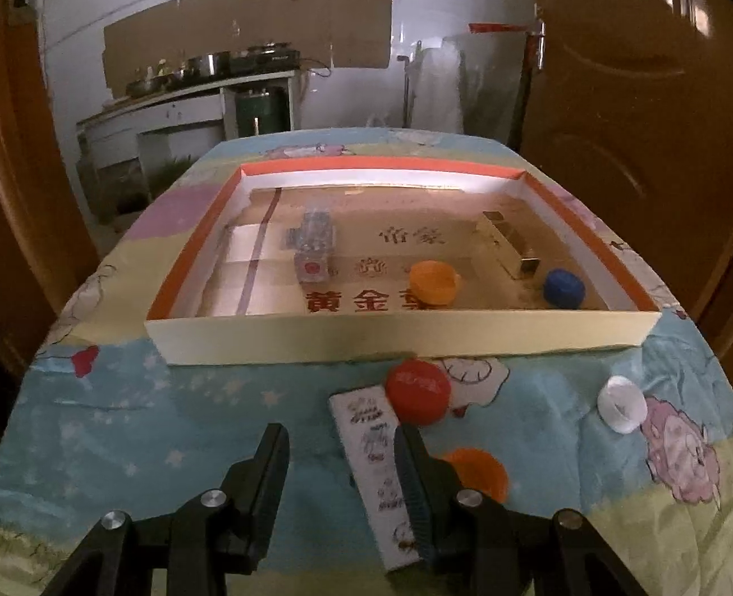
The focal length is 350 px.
Question: Looking at this photo, what's the depth of the red cap near 417,392?
Answer: Around 5.6 inches.

Question: Need depth of the orange lid near 480,473 from the camera.
Answer: Around 4.4 inches.

Question: I'm trying to tell which is farther from the camera, the gold box near 508,249 or the quilt-covered table near 135,445.
Answer: The gold box.

Question: How far does the point at 539,164 lie from the point of view of this shot?
Answer: Around 36.7 inches.

Question: What's the as-the-crow-flies distance from the gold box near 508,249 to the big shallow cardboard tray near 404,333?
Answer: Around 4.7 inches.

Question: I need to know which of the orange cap near 435,282 and the white printed box near 376,473 is farther from the camera.
Answer: The orange cap.

Question: How far from the blue cap near 564,286 is the orange cap near 435,282?
Answer: Around 3.6 inches.

Question: I'd like to know the distance between the orange lid near 480,473 and the quilt-covered table near 135,445.
Answer: Around 5.9 inches.

